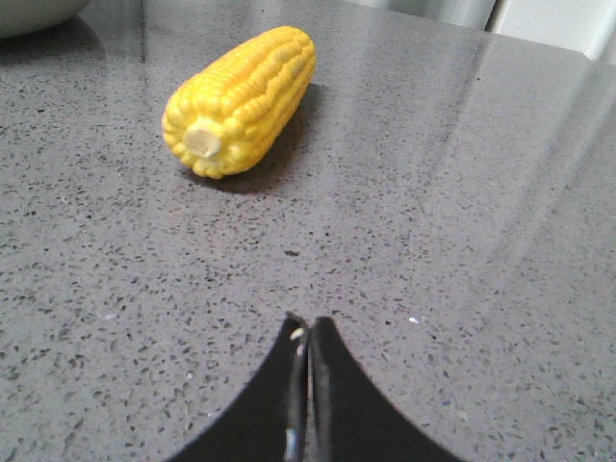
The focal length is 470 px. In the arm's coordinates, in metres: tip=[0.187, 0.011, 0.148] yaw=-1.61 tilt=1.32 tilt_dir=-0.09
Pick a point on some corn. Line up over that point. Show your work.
Corn: at (225, 115)
Where the gripper would land: (291, 428)
Error right in the image ≈ -0.038 m
Error up in the image ≈ 0.116 m
Image right, in the arm's axes = (cos(yaw), sin(yaw)) = (cos(-1.61), sin(-1.61)) = (-0.039, -0.999)
Image up, in the arm's axes = (-sin(yaw), cos(yaw)) = (0.999, -0.039)
Move = error right * image right + error up * image up = -0.038 * (-0.039, -0.999) + 0.116 * (0.999, -0.039) = (0.117, 0.033) m
Goal = tip + move = (0.187, 0.011) + (0.117, 0.033) = (0.304, 0.044) m
Distance to move = sqrt(0.117^2 + 0.033^2) = 0.122 m
Already lined up (within 0.02 m)? 0.122 >= 0.02, so no
